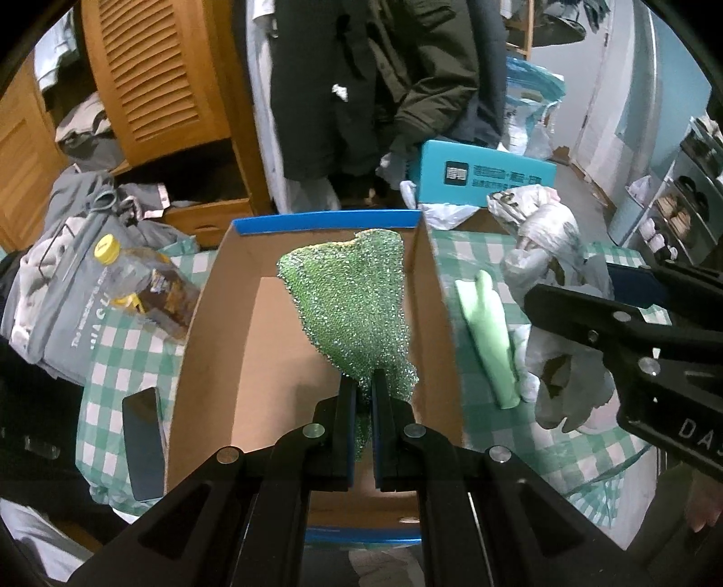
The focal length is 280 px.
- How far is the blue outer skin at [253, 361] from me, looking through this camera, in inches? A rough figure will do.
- 13 in
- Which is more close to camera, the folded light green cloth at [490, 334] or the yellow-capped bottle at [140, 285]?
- the yellow-capped bottle
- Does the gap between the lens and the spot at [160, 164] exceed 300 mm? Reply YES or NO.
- YES
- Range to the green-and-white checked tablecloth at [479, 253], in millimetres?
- 393 mm
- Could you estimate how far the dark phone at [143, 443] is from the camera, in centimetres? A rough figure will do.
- 25 cm
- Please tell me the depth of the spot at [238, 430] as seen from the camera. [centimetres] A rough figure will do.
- 27 cm
